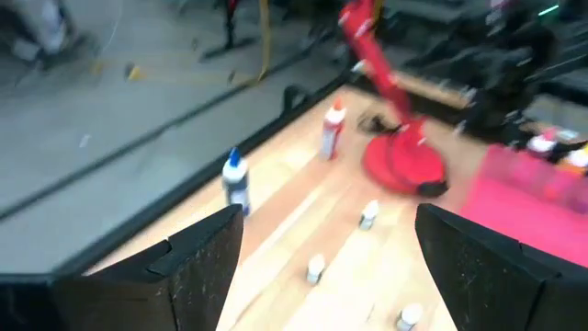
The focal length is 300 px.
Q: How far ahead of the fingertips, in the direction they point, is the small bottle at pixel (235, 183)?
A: Around 272 mm.
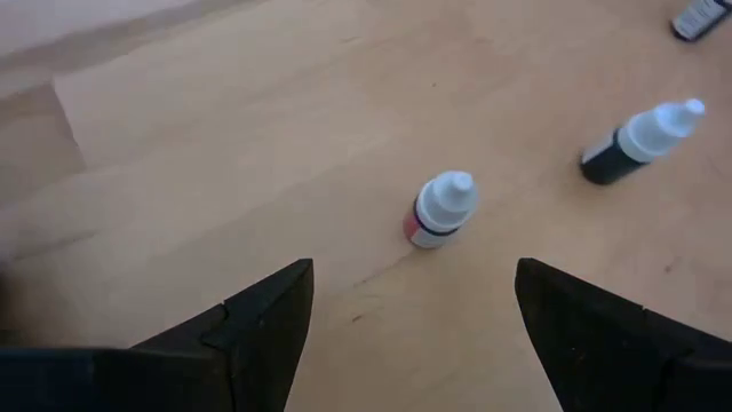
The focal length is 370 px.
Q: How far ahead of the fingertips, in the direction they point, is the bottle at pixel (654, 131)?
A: Around 36 mm.
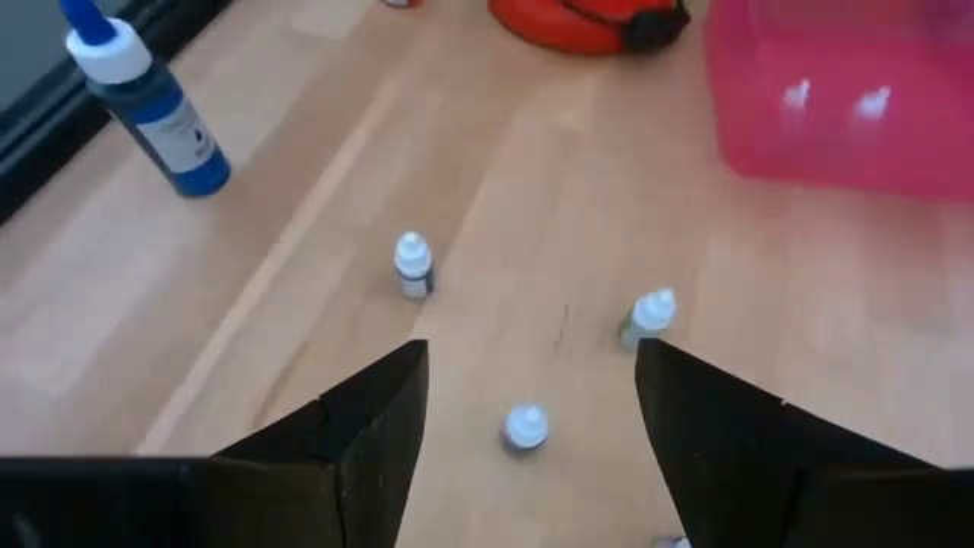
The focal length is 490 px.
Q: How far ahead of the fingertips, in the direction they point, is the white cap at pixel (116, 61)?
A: Around 139 mm.
